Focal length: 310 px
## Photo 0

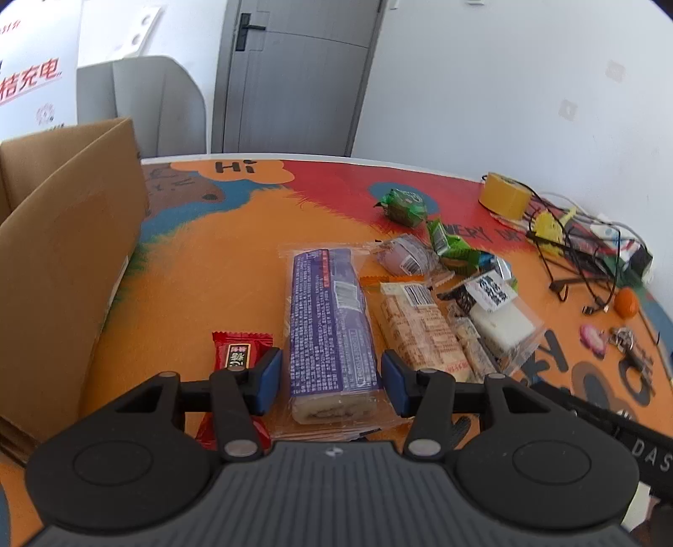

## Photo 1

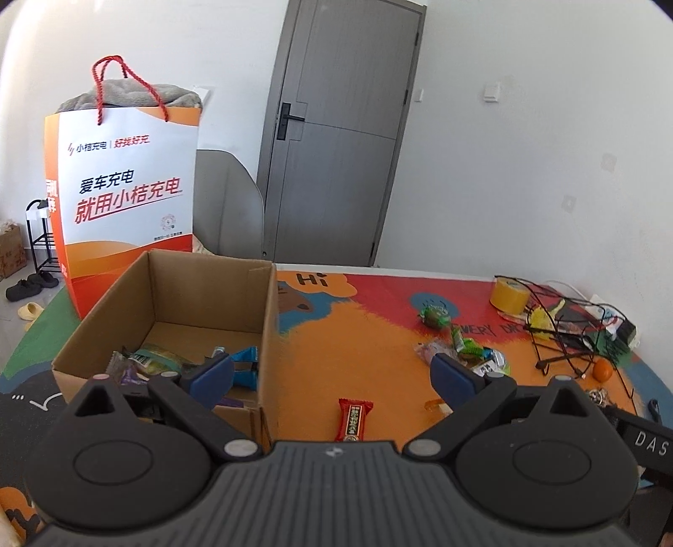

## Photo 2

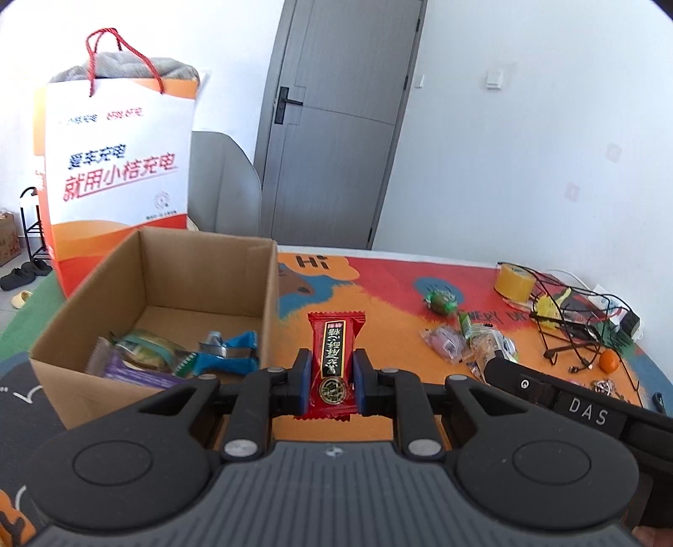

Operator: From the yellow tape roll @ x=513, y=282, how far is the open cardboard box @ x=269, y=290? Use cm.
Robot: roughly 49.3 cm
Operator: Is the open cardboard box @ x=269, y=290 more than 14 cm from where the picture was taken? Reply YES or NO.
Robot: YES
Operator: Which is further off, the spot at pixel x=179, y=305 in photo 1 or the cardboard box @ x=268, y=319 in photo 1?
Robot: the spot at pixel x=179, y=305 in photo 1
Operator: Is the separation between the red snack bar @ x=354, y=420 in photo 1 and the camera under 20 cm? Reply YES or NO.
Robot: NO
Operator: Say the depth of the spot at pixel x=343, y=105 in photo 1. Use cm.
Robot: roughly 169.7 cm
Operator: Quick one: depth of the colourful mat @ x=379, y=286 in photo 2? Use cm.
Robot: roughly 48.8 cm
